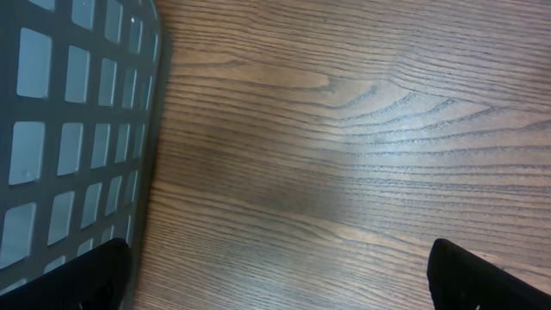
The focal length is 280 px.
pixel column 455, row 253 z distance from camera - 8.0cm
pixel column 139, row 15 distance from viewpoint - 17.9cm
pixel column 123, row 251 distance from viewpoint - 9.0cm
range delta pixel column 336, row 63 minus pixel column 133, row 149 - 3.2cm
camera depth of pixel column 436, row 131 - 23.0cm
